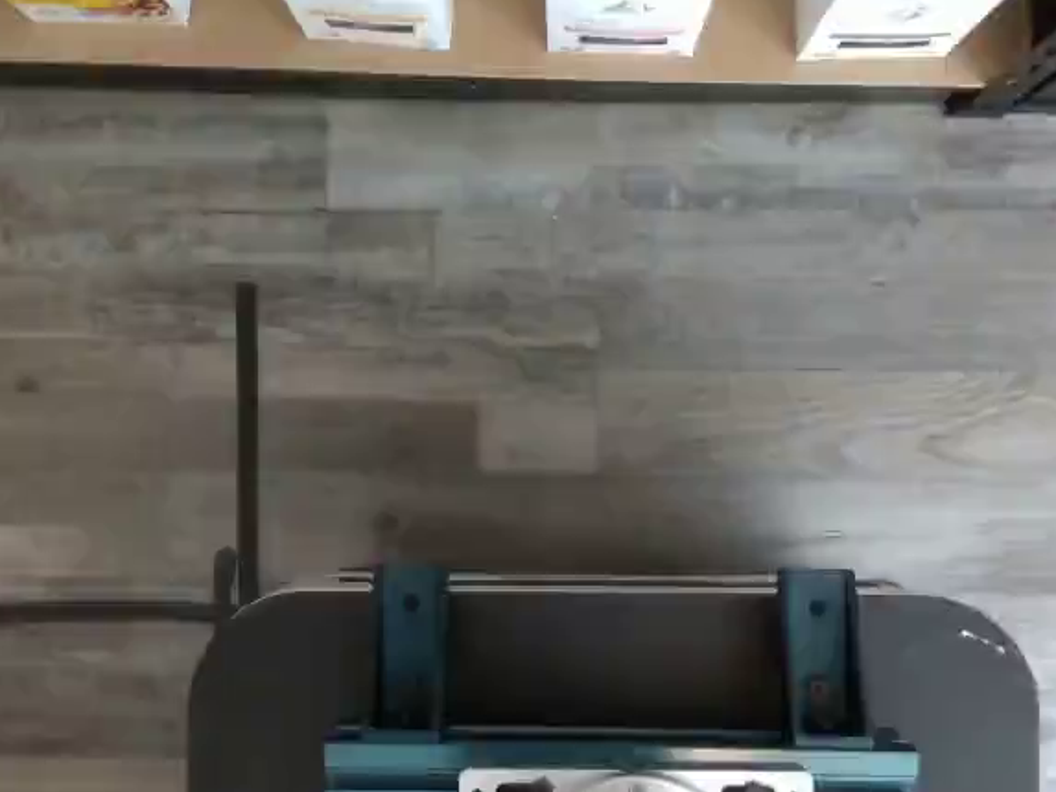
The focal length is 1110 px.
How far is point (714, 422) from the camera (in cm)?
98.5
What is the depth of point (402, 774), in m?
0.63
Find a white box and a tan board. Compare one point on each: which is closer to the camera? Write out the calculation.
White box: pixel (857, 10), depth ≈ 78.8 cm
Tan board: pixel (244, 28), depth ≈ 92.7 cm
Compare the depths: 78.8 < 92.7
Closer to the camera: white box
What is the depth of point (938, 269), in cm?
98.2
